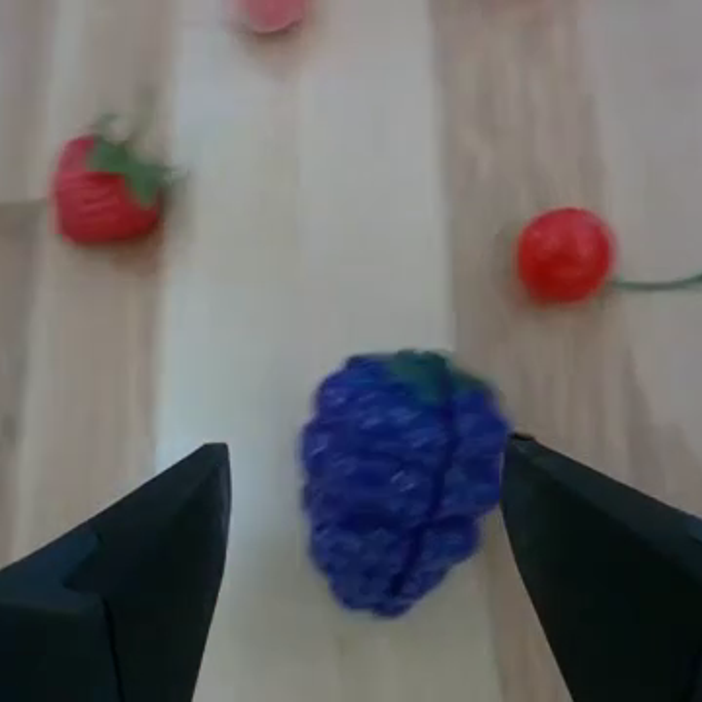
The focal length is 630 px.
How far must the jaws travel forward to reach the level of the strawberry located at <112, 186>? 91 millimetres.
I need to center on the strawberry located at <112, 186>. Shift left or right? Left.
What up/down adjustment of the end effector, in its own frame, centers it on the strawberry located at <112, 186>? Up 40 millimetres.
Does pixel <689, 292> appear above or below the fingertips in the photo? Above.
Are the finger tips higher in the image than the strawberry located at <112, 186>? No.
